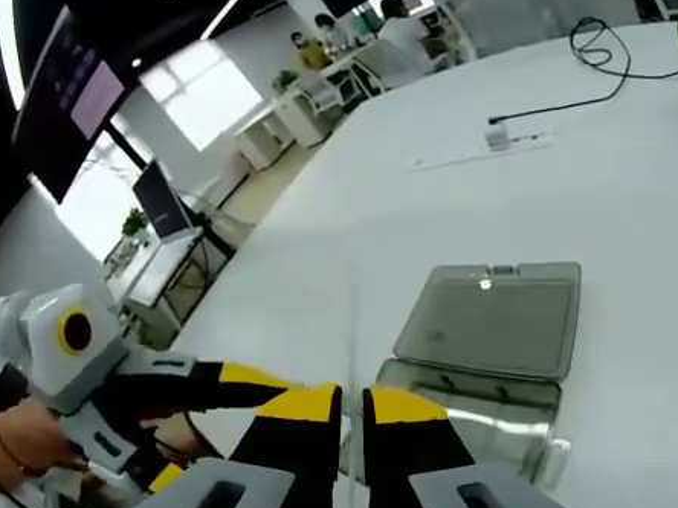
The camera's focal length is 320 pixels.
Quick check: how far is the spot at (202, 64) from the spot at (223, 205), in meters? ~2.585 m
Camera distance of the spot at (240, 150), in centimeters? Close to 487.4 cm.
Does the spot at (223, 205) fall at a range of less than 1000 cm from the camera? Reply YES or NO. YES
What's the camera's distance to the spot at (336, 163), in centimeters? 86.6 cm from the camera.
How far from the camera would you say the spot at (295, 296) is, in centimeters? Somewhere near 54.3 cm.
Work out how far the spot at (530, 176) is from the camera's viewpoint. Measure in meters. I'd say 0.390 m.
